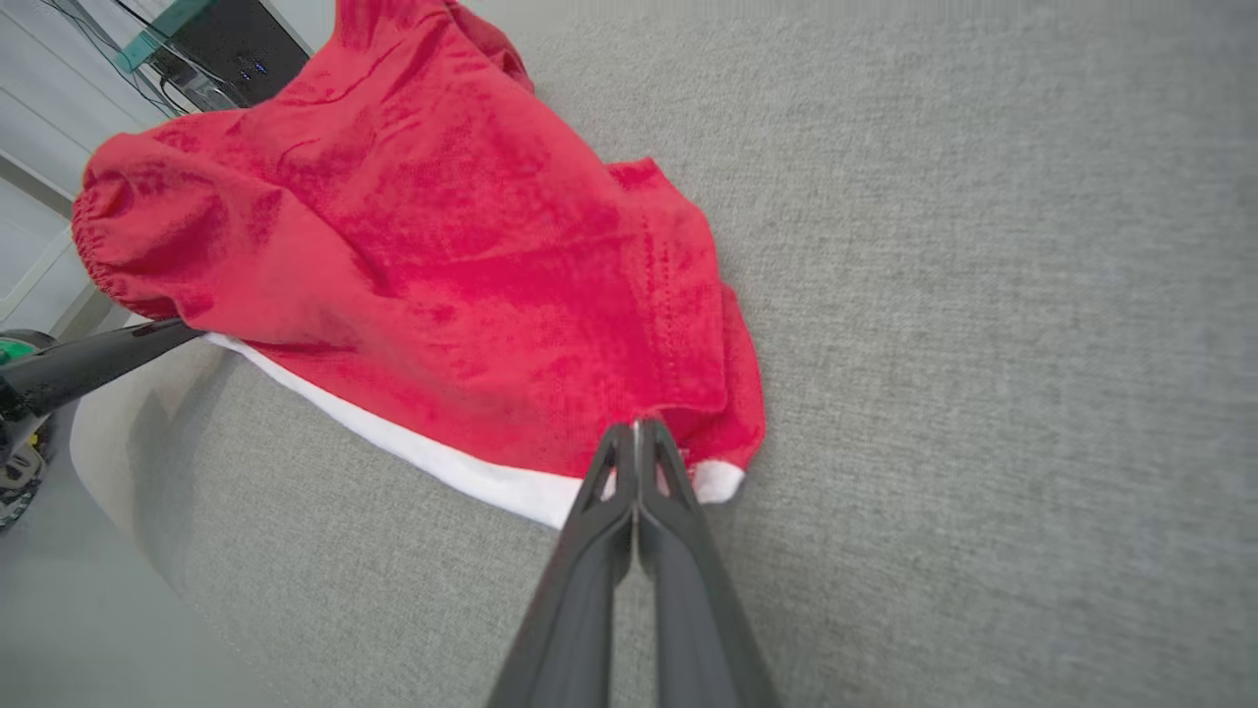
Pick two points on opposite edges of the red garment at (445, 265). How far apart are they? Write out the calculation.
Actual span ≈ 13.0 cm
Edges: (355, 431), (537, 98)
Apparent span = √((537 − 355)² + (431 − 98)²) = 379 px
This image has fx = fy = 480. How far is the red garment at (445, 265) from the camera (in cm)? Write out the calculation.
Distance = focal length × actual span ÷ apparent span = 480 × 13.0 ÷ 379 = 16.5 cm
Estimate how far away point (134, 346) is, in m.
0.218
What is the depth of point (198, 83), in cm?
122.1
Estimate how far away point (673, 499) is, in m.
0.081
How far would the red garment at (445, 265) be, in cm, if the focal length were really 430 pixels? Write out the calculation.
Distance = focal length × actual span ÷ apparent span = 430 × 13.0 ÷ 379 = 14.7 cm
